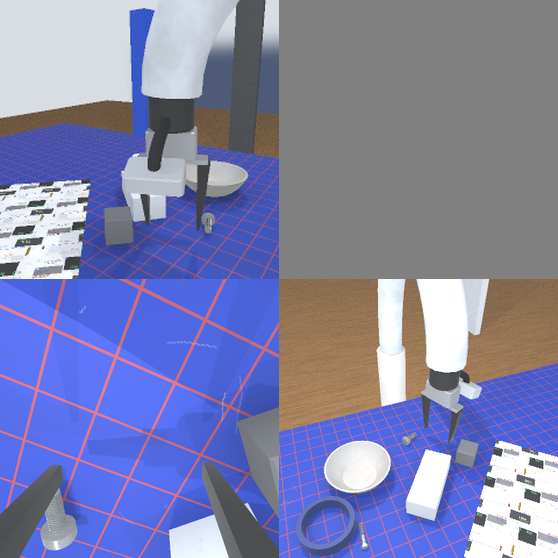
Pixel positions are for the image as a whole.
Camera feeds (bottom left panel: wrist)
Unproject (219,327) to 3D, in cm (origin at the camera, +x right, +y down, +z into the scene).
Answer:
(3.5, -3.9, 9.7)

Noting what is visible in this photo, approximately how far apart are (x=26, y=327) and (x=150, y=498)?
0.108m

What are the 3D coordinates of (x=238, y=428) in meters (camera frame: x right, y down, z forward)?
(0.051, 0.005, 0.114)

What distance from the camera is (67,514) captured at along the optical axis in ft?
0.463

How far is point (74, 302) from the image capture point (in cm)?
9.7

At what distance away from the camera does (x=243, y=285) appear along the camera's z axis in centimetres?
9.1

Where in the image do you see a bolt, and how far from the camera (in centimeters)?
[58, 525], 12.8 centimeters

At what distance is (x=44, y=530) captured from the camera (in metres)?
0.131

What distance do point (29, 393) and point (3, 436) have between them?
0.030 m

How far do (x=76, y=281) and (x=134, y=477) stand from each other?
0.098m

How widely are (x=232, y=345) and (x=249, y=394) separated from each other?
0.083ft

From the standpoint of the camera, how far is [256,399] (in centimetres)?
10.8

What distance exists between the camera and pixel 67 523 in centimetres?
13.5

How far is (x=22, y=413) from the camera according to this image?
0.387 feet

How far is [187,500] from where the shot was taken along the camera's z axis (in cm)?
13.3
